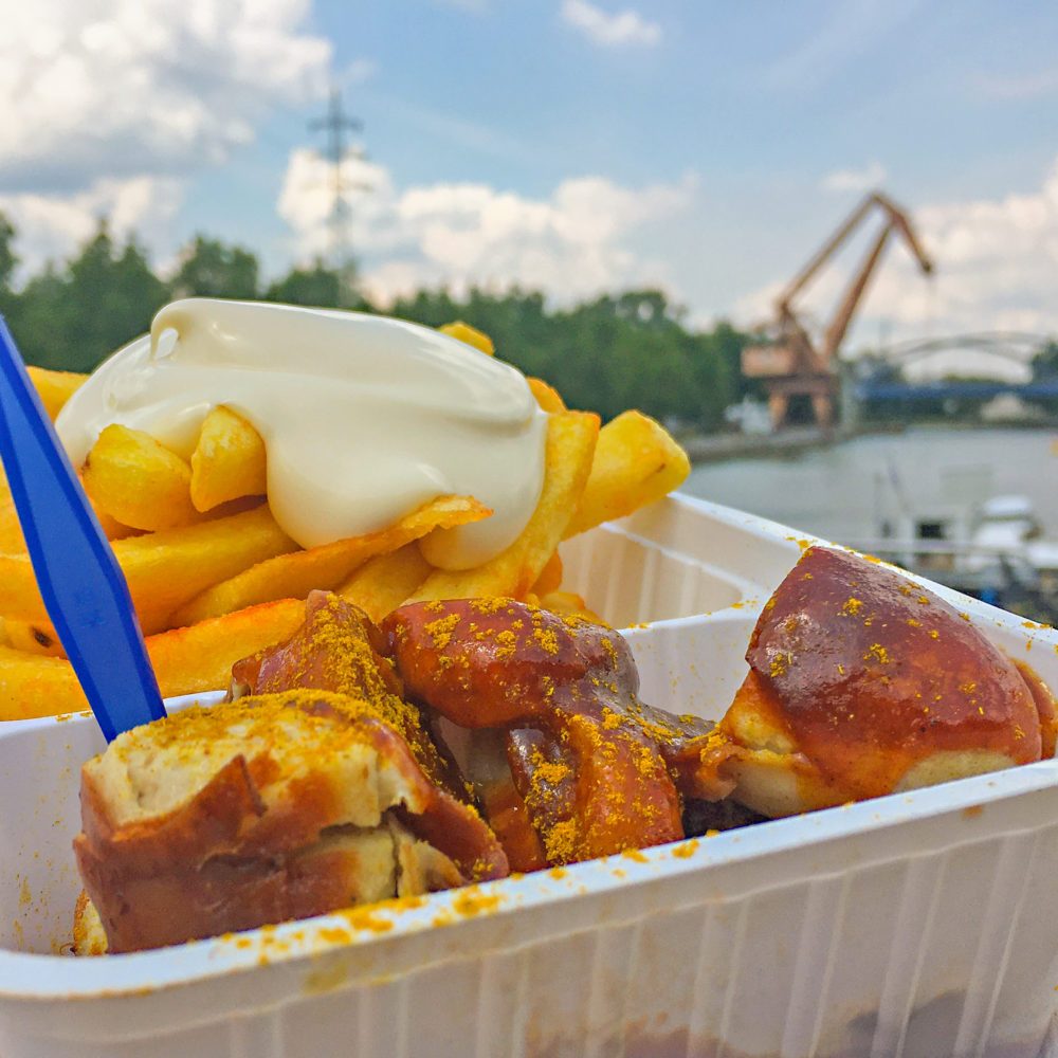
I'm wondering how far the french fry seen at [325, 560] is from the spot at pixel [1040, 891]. 136 mm
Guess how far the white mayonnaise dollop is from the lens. 281 mm
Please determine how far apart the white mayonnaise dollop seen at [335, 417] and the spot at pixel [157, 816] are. 79 mm
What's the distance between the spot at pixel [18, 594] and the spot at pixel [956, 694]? 165 mm
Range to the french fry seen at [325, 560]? 278 mm
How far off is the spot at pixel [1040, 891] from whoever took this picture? 257 mm
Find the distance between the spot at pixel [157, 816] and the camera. 248 mm
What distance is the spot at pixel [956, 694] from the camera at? 256 mm
